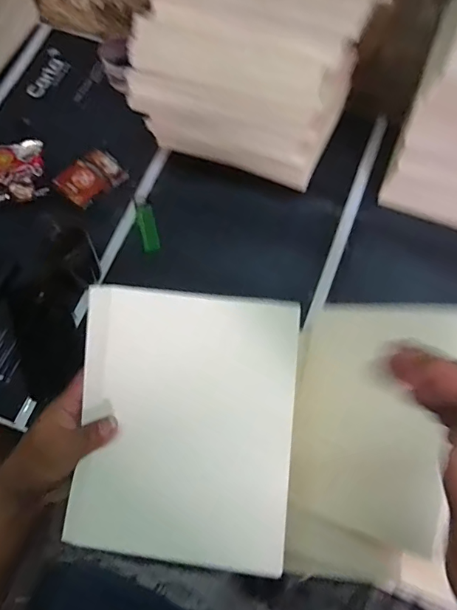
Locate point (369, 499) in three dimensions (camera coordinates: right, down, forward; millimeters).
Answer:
(136, 189, 440)

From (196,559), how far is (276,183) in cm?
45.8

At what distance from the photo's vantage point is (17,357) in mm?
569

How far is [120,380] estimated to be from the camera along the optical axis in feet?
1.278

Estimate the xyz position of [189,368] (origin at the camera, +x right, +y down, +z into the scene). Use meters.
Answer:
(-0.034, 0.055, 0.392)

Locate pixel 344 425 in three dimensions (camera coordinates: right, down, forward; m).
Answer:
(0.117, 0.122, 0.464)

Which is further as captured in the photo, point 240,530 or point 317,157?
point 317,157

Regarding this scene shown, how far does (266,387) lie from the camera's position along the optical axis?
386 millimetres

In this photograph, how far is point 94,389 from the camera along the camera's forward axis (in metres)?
0.392

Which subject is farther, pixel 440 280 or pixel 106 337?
pixel 440 280

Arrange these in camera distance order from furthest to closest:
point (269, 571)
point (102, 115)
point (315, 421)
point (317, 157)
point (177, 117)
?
point (102, 115), point (317, 157), point (177, 117), point (315, 421), point (269, 571)

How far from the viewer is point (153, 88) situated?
55.0cm

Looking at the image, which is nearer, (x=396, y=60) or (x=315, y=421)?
(x=315, y=421)

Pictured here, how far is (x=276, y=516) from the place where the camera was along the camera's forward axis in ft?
1.166

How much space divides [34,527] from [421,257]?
0.521 meters

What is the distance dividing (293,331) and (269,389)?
0.053m

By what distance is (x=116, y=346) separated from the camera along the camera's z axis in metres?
0.390

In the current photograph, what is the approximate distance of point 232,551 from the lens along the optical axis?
0.355m

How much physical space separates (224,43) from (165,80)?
0.080 metres

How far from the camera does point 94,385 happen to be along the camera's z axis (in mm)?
392

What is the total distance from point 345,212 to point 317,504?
0.382 m

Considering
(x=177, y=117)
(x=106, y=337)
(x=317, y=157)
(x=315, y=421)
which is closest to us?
(x=106, y=337)

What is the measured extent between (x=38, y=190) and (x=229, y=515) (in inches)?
20.48
